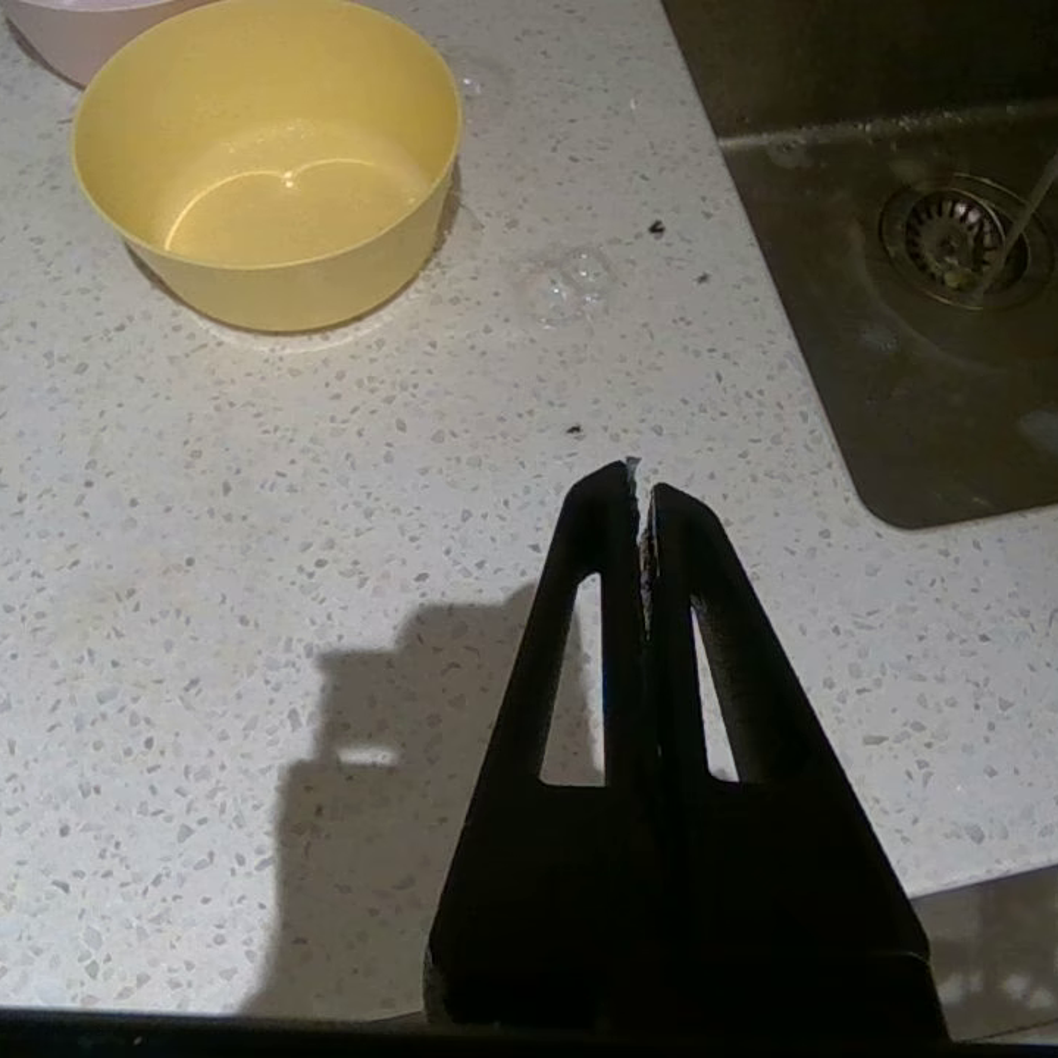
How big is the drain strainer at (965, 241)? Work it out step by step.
Actual size ≈ 11.2 cm
Endpoints: (882, 241), (1048, 241)
Apparent size = 1048 − 882 = 166 px
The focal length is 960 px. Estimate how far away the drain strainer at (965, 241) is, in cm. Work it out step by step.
Distance = focal length × actual size ÷ apparent size = 960 × 11.2 ÷ 166 = 64.8 cm
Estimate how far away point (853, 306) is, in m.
0.622
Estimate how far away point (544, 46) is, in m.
0.394
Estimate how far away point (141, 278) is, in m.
0.331
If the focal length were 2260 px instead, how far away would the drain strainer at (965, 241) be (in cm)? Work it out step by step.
Distance = focal length × actual size ÷ apparent size = 2260 × 11.2 ÷ 166 = 152.5 cm
